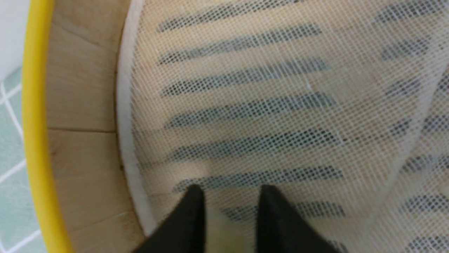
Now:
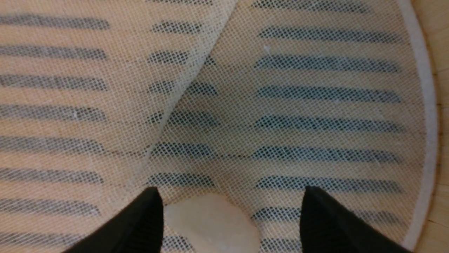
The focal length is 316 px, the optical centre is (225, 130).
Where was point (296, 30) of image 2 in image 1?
out of view
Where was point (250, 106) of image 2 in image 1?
out of view
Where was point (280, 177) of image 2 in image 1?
out of view
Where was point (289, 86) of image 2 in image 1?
out of view
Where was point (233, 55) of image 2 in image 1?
out of view
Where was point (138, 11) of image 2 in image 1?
out of view
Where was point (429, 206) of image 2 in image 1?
out of view
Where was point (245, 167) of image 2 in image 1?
out of view
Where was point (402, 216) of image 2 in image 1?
out of view
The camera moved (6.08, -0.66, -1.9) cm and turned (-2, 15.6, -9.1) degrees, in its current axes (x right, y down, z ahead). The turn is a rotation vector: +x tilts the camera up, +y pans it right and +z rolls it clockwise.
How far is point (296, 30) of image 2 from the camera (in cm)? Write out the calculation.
Same point in image 1: out of view, so can't triangulate
Depth ≈ 15.0 cm
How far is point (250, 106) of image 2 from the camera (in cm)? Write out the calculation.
Same point in image 1: out of view, so can't triangulate
Depth ≈ 14.8 cm
